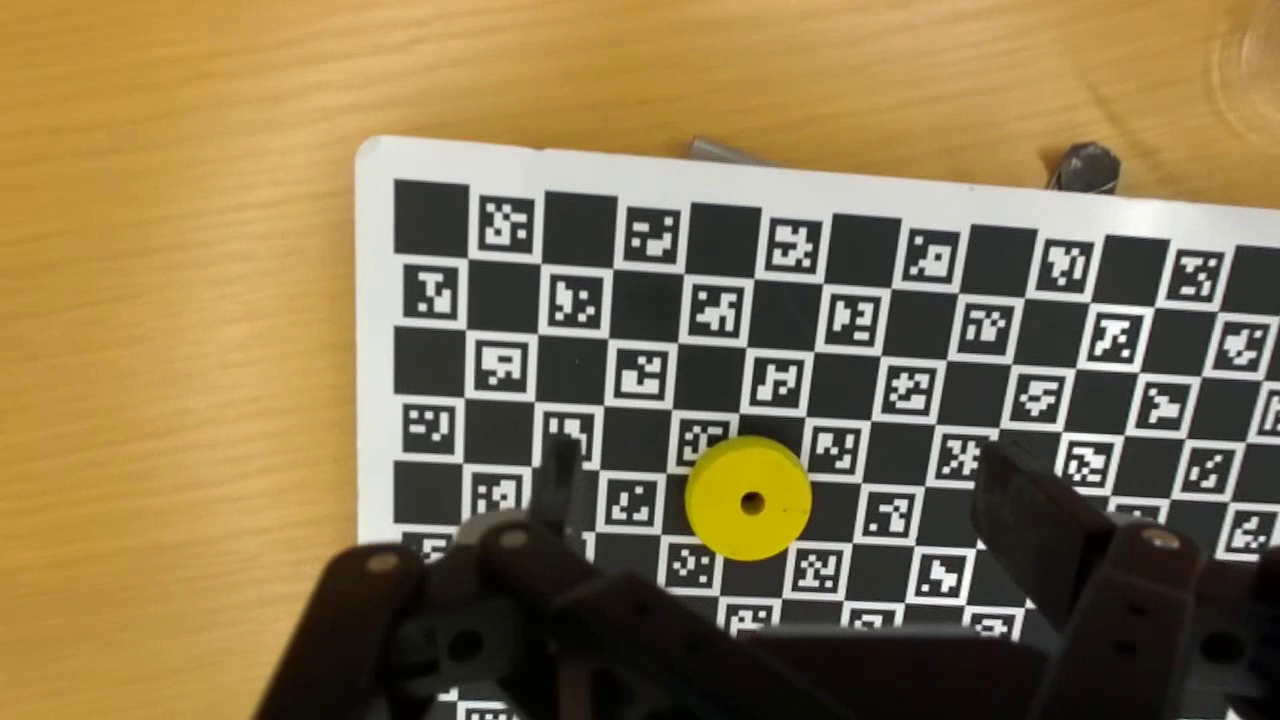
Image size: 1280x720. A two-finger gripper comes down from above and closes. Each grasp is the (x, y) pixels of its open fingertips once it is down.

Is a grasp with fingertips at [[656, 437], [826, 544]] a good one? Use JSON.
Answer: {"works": true}

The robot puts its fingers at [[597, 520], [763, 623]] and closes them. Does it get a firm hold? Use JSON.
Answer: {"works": false, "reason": "misses"}

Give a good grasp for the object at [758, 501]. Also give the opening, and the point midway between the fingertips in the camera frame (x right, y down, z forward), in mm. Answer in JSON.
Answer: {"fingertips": [[654, 531], [836, 448]], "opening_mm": 59, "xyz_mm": [30, 37, 216]}

